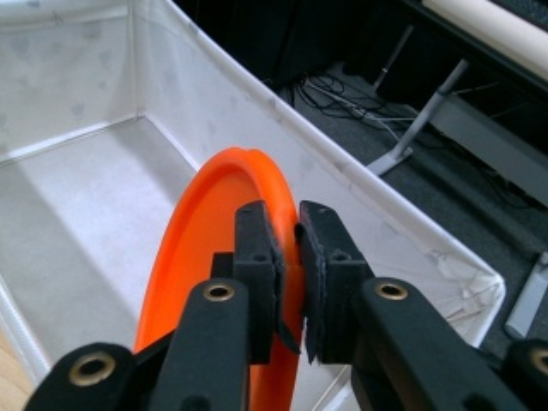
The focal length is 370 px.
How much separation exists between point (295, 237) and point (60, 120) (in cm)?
46.2

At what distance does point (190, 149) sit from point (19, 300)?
27.3 cm

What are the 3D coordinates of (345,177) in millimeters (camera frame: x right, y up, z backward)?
(65, 26, -349)

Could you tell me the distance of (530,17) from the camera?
1136 millimetres

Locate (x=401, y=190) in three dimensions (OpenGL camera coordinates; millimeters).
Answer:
(578, 66, -1728)

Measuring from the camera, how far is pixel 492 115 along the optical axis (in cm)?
153.8

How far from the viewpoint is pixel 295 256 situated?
0.097 m

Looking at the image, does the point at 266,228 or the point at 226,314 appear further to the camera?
the point at 266,228

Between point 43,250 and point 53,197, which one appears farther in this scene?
point 53,197

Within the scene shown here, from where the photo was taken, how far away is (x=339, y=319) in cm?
8.0

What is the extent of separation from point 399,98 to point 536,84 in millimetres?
1238

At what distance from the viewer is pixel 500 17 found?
107.4 centimetres

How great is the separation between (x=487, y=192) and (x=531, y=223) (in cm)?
23.7

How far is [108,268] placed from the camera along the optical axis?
15.58 inches

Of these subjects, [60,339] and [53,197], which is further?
[53,197]

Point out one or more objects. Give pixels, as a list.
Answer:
- disc (194, 247)

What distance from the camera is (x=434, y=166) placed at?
189.8 cm

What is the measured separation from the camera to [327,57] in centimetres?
195.7
